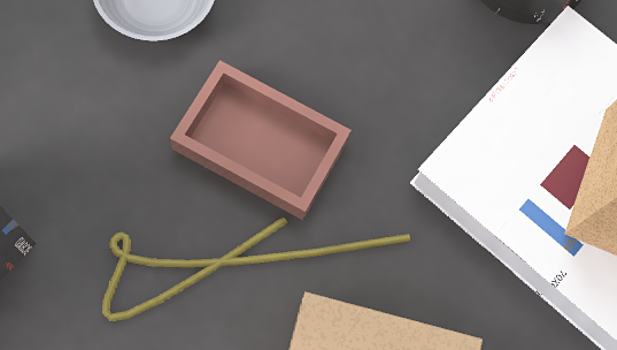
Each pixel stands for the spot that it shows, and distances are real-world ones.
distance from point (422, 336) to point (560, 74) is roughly 19.6 cm
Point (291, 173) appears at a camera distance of 56.4 cm.
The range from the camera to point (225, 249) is 54.9 cm.
